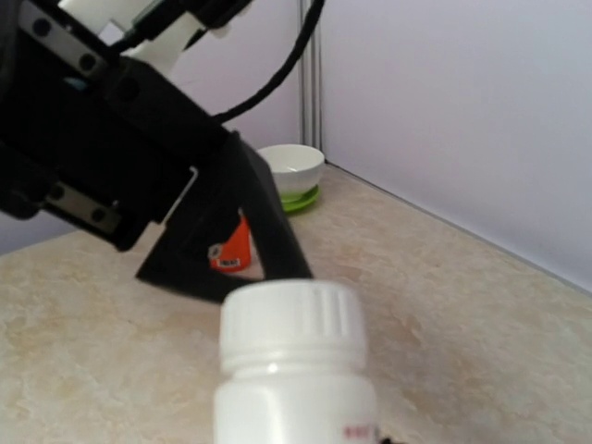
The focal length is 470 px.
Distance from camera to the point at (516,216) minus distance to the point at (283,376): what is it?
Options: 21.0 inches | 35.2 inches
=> 21.0 inches
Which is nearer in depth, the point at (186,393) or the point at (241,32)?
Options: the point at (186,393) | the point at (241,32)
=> the point at (186,393)
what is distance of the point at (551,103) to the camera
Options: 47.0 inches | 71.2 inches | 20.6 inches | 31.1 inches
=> 20.6 inches
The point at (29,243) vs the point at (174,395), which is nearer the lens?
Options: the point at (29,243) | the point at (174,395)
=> the point at (174,395)
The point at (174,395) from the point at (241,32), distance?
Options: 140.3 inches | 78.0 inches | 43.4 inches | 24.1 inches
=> 24.1 inches
